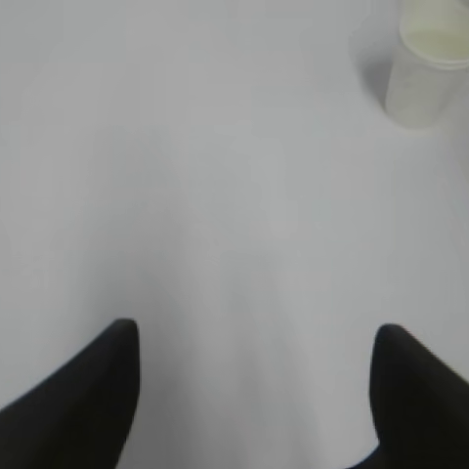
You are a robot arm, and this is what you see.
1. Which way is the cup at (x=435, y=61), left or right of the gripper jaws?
right
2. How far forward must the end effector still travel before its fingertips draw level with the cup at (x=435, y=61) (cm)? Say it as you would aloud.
twenty-nine centimetres
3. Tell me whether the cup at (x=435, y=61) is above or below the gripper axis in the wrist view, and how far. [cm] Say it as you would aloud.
up: six centimetres
